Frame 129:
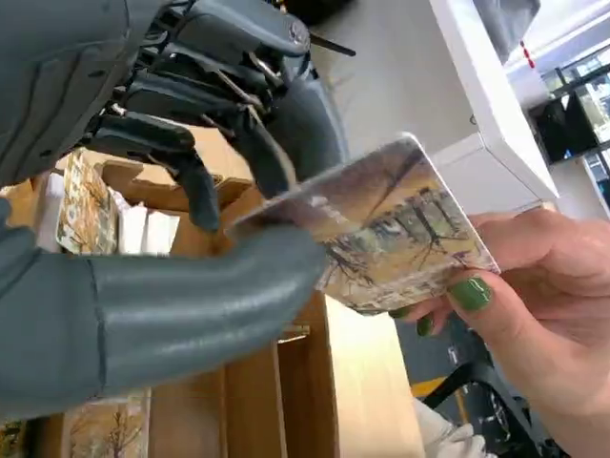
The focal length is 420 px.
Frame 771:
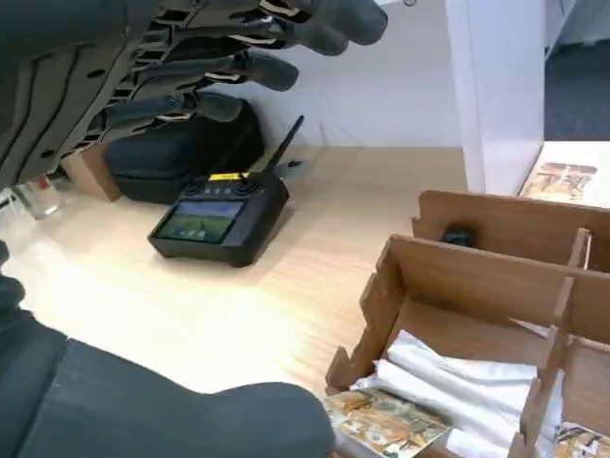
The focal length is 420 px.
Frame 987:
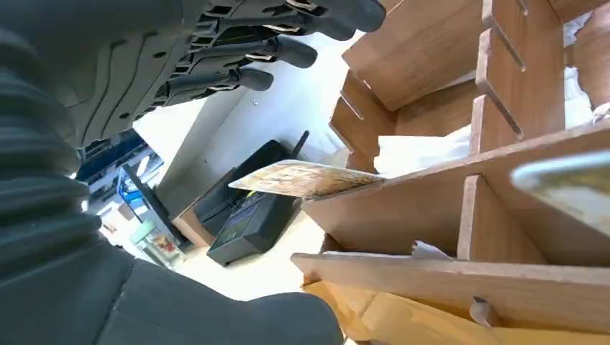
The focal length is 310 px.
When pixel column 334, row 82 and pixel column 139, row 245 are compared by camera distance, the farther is pixel column 139, row 245.
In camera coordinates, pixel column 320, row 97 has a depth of 617 mm.
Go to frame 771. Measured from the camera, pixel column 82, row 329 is 475 mm away.
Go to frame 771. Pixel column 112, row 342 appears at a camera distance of 444 mm.
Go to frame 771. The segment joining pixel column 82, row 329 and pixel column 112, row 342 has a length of 60 mm.
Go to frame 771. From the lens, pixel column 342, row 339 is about 373 mm away.
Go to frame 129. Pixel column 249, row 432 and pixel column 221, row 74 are 197 mm apart.
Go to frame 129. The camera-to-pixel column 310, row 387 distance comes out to 251 mm.
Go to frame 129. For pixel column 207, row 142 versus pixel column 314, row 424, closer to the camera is pixel column 314, row 424.
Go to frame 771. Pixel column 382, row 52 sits 574 mm from the camera.
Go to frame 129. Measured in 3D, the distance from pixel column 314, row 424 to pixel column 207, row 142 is 304 mm.
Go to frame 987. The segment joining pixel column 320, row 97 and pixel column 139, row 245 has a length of 613 mm.
